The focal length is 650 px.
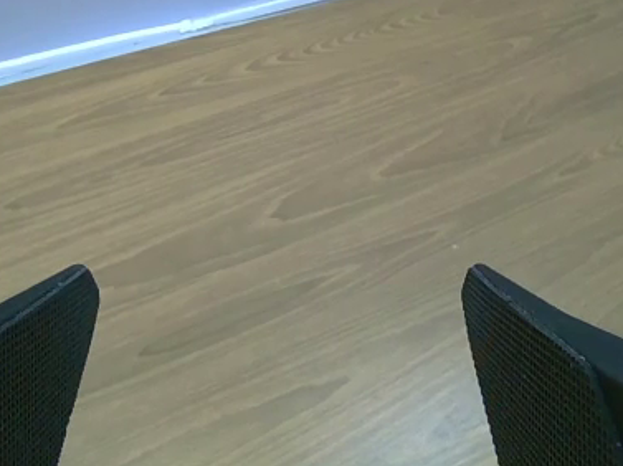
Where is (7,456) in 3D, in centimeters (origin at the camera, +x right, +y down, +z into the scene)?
(-5.0, 3.7, 10.7)

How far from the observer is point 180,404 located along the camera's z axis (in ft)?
1.497

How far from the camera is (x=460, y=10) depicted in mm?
730

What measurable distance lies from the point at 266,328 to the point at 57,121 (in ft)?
0.906

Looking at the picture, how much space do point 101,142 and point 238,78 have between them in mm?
149

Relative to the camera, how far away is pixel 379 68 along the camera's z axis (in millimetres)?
663

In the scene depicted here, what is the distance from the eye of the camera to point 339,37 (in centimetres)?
68.3

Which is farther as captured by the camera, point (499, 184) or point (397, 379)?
point (499, 184)

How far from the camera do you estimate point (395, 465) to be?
1.478 ft

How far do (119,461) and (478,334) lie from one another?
357 millimetres

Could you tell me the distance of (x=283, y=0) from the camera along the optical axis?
0.702 metres

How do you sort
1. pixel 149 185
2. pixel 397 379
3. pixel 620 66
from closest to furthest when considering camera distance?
pixel 397 379 → pixel 149 185 → pixel 620 66

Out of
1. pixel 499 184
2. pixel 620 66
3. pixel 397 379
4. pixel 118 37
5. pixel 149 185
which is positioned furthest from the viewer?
pixel 620 66

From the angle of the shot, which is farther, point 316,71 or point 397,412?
point 316,71

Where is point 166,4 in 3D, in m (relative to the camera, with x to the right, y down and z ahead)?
(-0.149, -0.234, 0.648)

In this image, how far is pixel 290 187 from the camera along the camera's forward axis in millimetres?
568

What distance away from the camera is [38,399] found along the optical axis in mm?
119

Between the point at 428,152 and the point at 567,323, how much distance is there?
512 millimetres

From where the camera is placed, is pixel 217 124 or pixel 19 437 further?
pixel 217 124

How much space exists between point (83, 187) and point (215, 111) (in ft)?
0.466

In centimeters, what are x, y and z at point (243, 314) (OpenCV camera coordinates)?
(-5.2, 6.2, 49.8)

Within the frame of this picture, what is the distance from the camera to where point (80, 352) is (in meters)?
0.140

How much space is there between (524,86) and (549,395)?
0.626m
